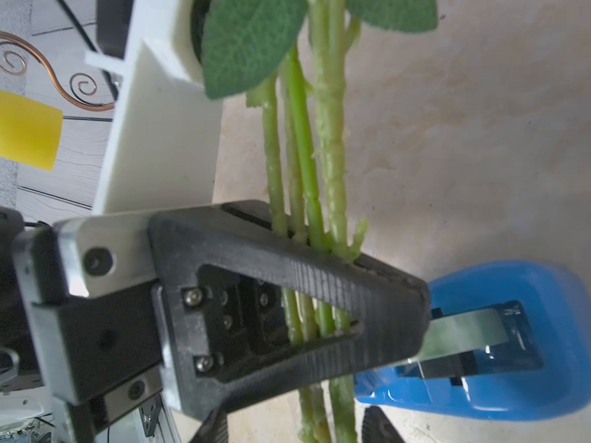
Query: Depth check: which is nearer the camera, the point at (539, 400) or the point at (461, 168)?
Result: The point at (539, 400).
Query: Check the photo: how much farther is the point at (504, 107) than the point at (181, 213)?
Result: 7.0 cm.
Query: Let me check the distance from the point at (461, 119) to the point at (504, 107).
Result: 2.1 cm.
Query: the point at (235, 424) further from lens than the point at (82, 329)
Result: Yes.
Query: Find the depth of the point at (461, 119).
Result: 17.2 cm.
